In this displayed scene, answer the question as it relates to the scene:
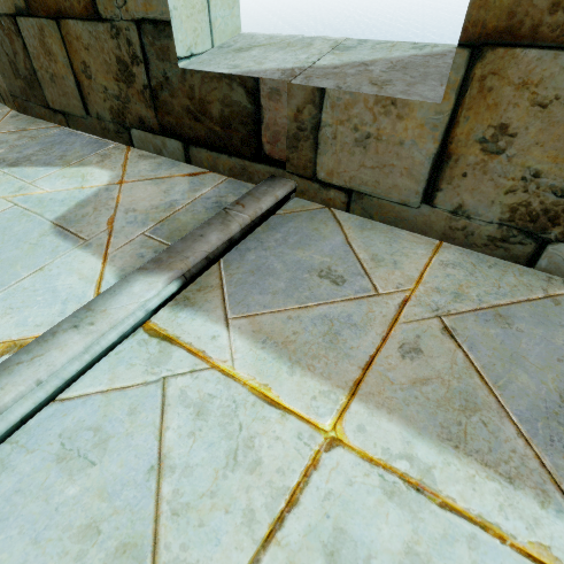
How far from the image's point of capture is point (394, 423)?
1.10m

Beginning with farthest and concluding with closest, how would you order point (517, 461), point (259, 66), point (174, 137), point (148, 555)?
1. point (174, 137)
2. point (259, 66)
3. point (517, 461)
4. point (148, 555)

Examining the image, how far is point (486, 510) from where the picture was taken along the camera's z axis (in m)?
0.93

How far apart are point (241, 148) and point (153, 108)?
72 cm

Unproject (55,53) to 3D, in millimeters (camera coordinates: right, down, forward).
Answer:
(-1621, -1627, 2547)

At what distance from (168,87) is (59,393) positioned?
182cm

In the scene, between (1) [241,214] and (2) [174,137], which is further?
(2) [174,137]

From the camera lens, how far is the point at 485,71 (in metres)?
1.34

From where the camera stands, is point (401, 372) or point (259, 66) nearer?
point (401, 372)

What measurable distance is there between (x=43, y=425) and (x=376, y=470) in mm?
992

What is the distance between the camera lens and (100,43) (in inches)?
88.6

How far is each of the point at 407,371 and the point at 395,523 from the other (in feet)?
1.51

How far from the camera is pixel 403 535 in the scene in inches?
34.9

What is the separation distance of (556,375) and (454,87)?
3.43 feet

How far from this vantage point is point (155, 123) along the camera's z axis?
2386 mm

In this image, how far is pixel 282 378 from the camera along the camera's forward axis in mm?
1206

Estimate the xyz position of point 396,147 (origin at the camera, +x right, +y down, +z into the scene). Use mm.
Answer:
(484, -573, 1642)

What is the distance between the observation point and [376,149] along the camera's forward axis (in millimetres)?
1696

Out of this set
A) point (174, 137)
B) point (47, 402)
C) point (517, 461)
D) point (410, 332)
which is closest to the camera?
point (517, 461)

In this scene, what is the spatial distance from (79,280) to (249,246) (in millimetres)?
781

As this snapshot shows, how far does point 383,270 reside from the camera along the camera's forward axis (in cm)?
162

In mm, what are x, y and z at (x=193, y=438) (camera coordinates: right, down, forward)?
(-263, 460, 1048)

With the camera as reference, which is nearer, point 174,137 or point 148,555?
point 148,555
